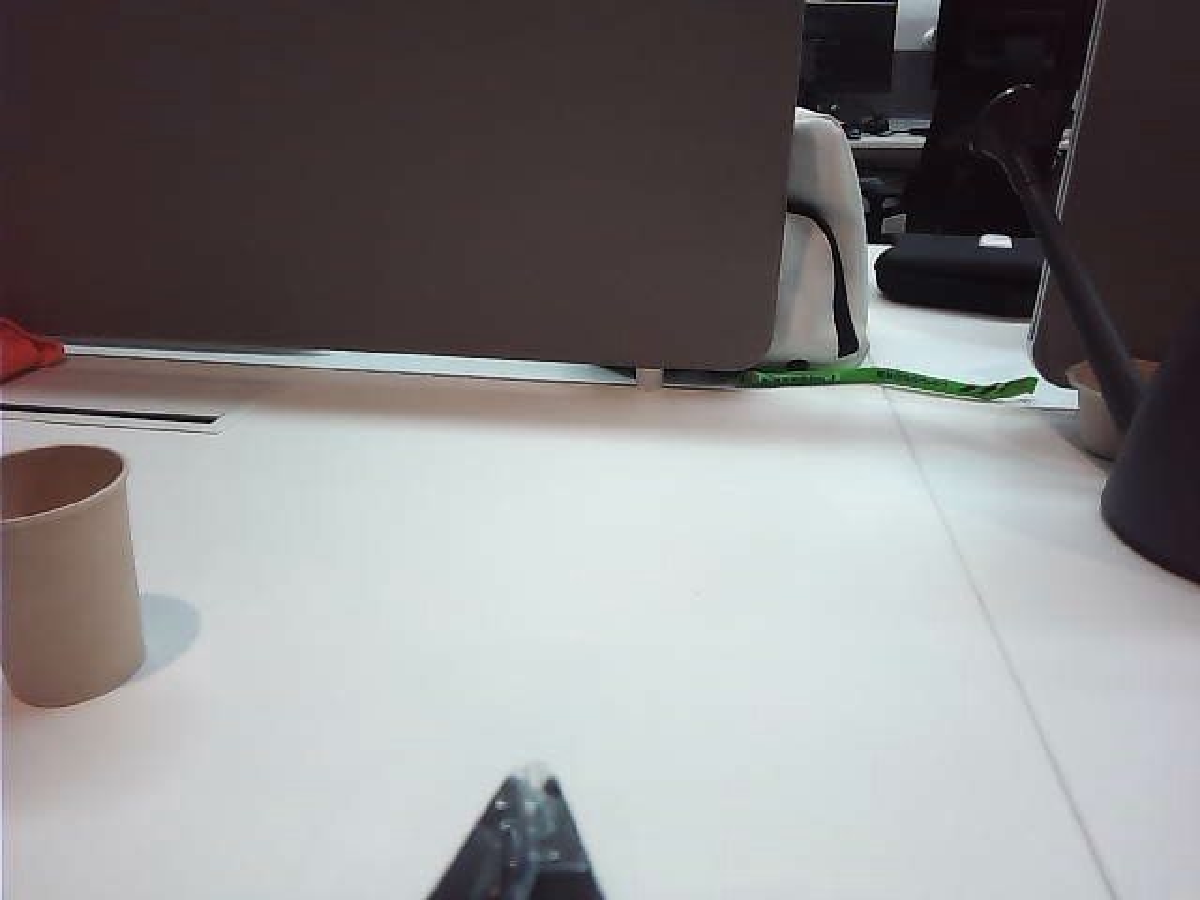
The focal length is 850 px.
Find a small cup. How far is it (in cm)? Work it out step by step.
Pixel: (72, 610)
Edge pixels: (52, 446), (78, 702)
Span in the image = sqrt((78 - 52)^2 + (702 - 446)^2) = 257 px
Actual span: about 11.3 cm
Distance = focal length * actual span / span in the image = 850 * 11.3 / 257 = 37.4 cm
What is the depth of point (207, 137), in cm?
68.0
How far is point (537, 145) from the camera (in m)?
0.653
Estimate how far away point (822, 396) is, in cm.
73.0
